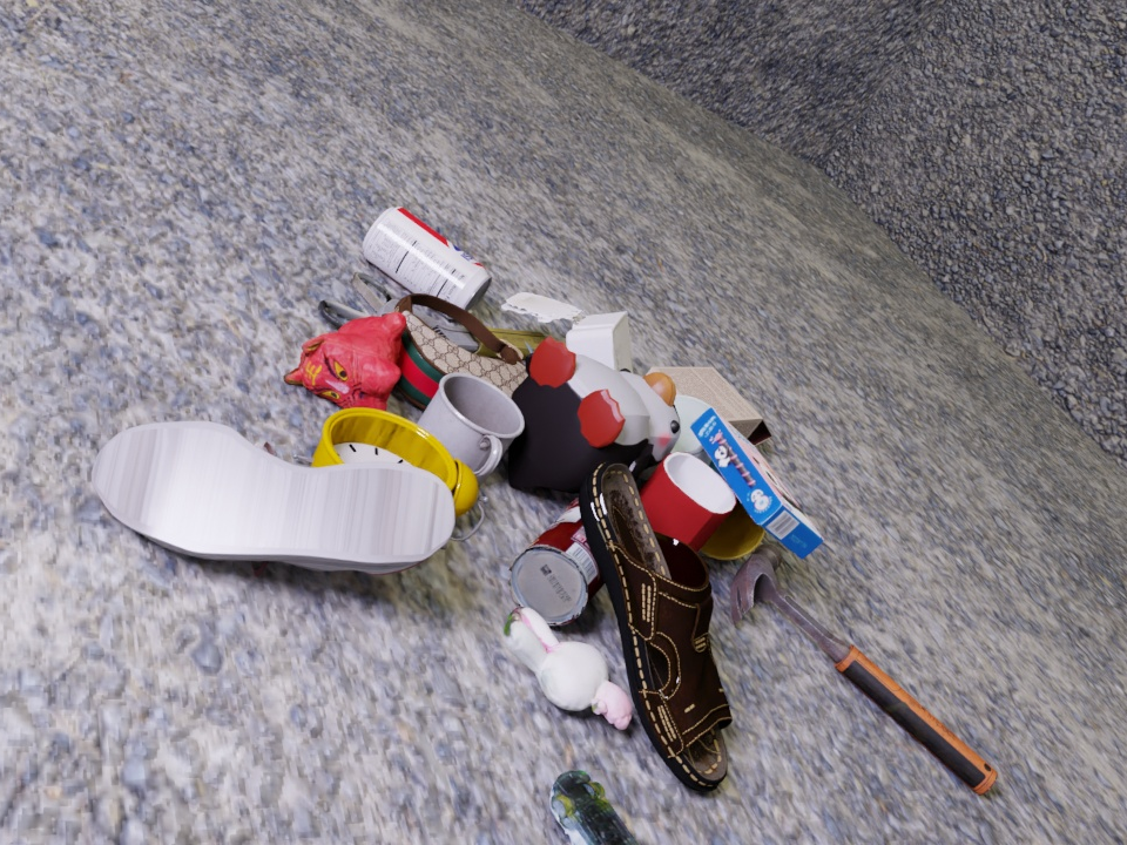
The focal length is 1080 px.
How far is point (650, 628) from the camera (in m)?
0.807
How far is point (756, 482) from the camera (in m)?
1.034
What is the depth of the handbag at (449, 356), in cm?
105.9
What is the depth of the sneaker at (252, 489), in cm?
74.4
